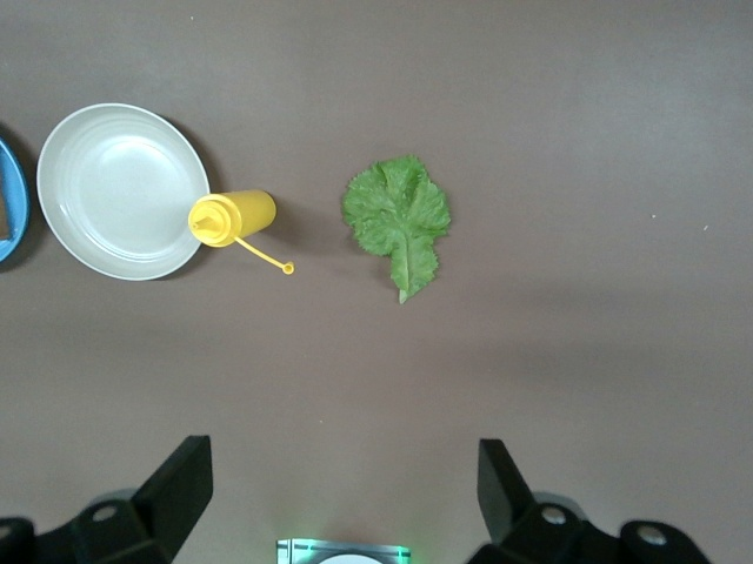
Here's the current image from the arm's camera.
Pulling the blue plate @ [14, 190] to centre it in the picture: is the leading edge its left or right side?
right
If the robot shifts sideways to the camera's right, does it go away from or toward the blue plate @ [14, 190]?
away from
